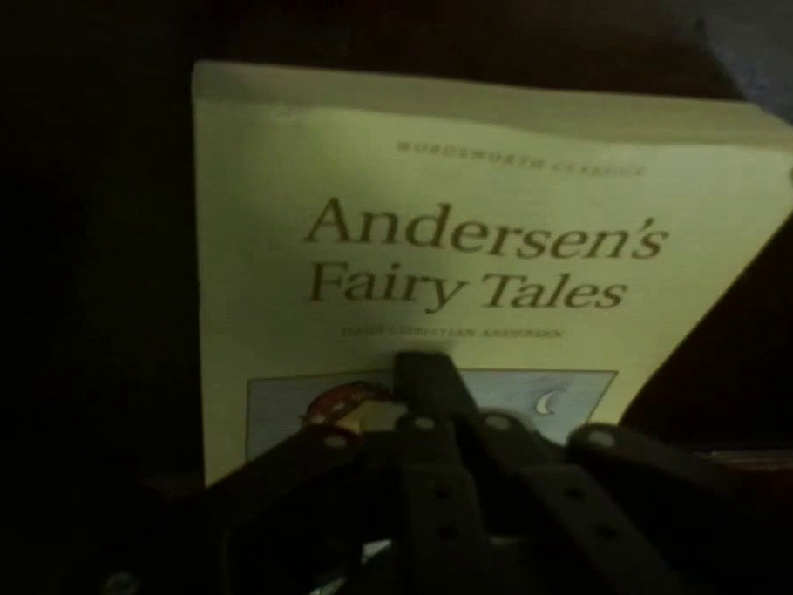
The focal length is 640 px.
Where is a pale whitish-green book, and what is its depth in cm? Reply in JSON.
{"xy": [516, 227], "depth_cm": 13.7}
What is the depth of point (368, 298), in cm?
14.9
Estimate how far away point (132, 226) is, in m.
0.153
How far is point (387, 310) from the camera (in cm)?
15.3
